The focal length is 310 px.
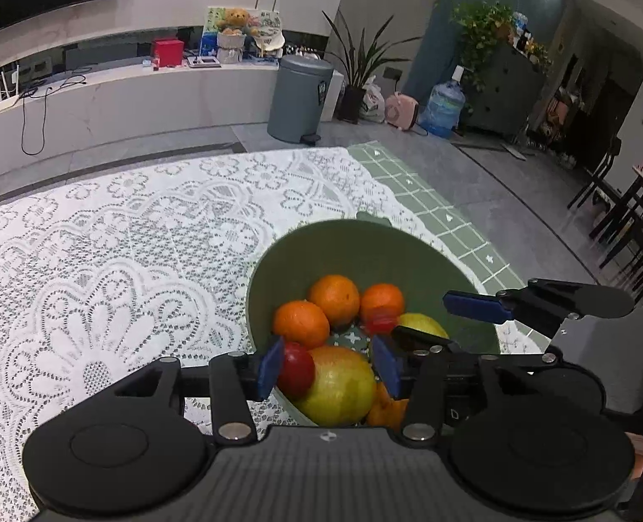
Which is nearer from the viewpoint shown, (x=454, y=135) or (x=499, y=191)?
(x=499, y=191)

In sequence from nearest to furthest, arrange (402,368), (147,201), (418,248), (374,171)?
(402,368) → (418,248) → (147,201) → (374,171)

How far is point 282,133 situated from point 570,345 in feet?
4.846

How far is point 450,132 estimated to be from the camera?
6.918 ft

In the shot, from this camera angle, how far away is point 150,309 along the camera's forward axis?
9.88 inches

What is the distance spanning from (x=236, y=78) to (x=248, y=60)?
0.589 ft

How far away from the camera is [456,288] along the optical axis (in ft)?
0.864

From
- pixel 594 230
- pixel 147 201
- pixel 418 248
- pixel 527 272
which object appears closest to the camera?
pixel 418 248

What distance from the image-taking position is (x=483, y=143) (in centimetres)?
243.9

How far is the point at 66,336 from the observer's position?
0.669ft

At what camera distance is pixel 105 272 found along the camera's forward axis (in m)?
0.261

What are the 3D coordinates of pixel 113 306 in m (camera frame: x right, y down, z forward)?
(-0.192, 0.041, 0.241)

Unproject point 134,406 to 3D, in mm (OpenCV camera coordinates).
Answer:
(-46, 36, 61)

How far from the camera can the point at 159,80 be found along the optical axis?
105.0 centimetres

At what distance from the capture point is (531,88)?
7.413 feet

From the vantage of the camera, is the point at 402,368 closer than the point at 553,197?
Yes

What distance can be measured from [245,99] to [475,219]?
1.257 m

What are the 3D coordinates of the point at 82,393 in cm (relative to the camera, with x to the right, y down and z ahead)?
(-19.2, 10.4, 17.9)

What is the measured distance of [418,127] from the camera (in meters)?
2.097

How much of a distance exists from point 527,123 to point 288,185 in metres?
3.612

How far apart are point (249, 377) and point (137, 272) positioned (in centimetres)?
23.9

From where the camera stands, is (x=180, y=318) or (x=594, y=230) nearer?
(x=180, y=318)

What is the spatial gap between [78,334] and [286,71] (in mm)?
1337
